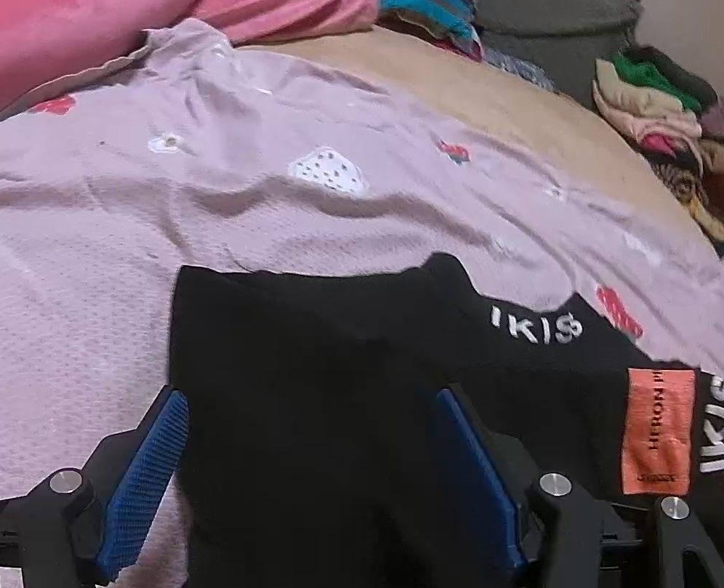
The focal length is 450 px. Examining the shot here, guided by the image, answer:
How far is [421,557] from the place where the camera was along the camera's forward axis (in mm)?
140

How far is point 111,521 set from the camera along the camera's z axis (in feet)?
0.203

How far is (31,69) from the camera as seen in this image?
292 millimetres

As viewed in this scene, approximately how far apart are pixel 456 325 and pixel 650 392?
0.388ft

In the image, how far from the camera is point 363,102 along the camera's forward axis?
0.525 m

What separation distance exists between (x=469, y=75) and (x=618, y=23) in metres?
1.155

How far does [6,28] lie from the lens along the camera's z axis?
256 millimetres

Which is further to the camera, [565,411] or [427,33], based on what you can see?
[427,33]

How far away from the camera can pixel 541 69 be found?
1.652m

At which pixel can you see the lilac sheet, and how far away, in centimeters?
(33, 227), 20.7 centimeters

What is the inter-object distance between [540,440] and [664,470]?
0.077 metres

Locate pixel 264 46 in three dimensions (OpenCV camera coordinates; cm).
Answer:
(-17.2, -46.8, 73.7)

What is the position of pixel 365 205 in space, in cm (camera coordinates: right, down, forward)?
(0.3, -6.2, 31.1)

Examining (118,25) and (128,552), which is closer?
(128,552)

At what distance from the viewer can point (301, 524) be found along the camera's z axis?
141mm

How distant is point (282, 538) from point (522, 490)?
0.311ft

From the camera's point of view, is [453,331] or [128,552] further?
[453,331]

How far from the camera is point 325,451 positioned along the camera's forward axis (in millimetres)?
167

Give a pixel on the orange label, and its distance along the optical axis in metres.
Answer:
(661, 432), 0.184 metres
